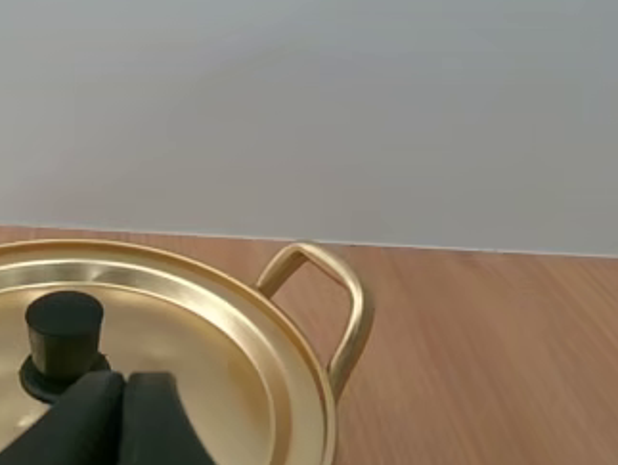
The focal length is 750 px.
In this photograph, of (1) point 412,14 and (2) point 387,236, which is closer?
(1) point 412,14

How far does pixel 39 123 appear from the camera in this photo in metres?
0.394

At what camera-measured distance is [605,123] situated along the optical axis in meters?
0.447

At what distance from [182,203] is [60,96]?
9.4cm

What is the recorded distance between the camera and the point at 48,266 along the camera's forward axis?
0.860 ft

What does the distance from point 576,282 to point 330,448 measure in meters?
0.299

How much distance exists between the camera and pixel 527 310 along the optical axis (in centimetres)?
43.0

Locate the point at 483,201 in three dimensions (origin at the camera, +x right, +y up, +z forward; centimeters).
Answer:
(10.3, 1.9, 46.3)

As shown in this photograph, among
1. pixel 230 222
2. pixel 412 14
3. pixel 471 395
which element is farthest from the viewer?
pixel 230 222

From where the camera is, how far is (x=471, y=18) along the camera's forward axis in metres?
0.401

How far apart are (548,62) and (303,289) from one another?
0.595 ft

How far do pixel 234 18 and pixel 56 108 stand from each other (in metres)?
0.108

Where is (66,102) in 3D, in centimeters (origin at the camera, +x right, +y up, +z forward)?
(-13.2, 7.1, 39.0)

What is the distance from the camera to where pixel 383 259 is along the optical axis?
0.456 m

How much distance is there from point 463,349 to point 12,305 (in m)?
0.233

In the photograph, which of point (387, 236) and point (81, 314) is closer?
point (81, 314)

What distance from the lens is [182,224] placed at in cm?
44.1

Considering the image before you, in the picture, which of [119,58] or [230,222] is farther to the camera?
[230,222]

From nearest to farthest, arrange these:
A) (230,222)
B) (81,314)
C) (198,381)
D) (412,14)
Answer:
(81,314) → (198,381) → (412,14) → (230,222)

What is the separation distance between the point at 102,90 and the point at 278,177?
0.112 metres

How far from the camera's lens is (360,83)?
410mm

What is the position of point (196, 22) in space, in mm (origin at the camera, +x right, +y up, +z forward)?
(-58, 109, 378)

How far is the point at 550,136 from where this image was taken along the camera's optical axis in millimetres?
446
